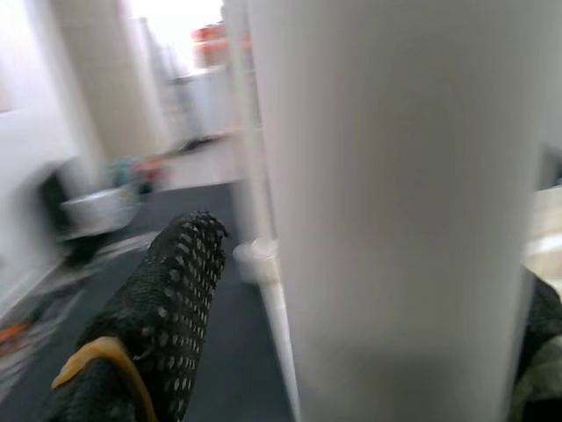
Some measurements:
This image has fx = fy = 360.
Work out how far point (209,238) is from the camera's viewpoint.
8.4 cm.

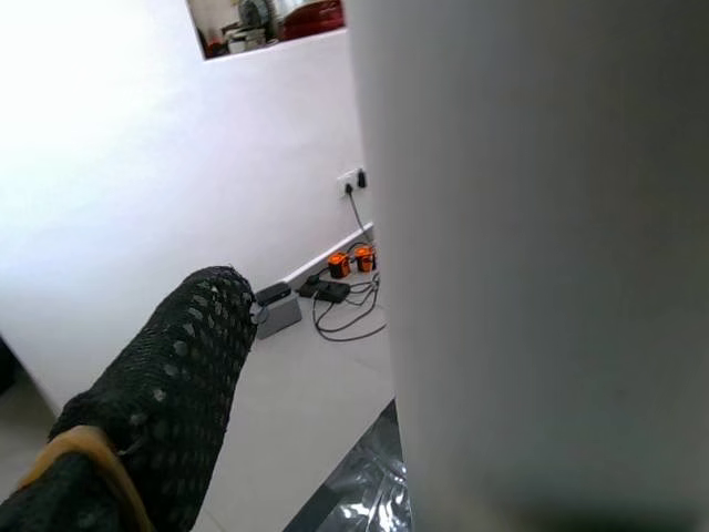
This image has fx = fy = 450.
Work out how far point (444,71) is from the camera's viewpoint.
8.1 cm.

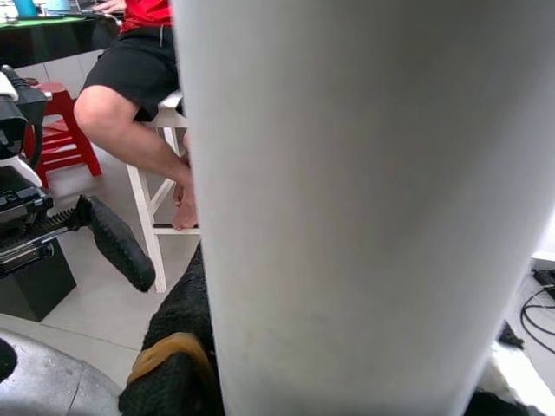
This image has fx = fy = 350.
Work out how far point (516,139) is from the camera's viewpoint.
5.0 cm.

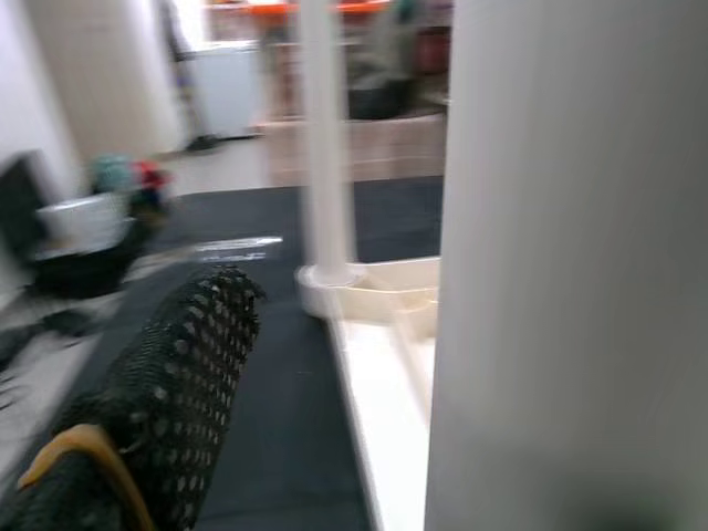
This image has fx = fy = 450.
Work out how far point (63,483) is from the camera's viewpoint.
7.6 cm.

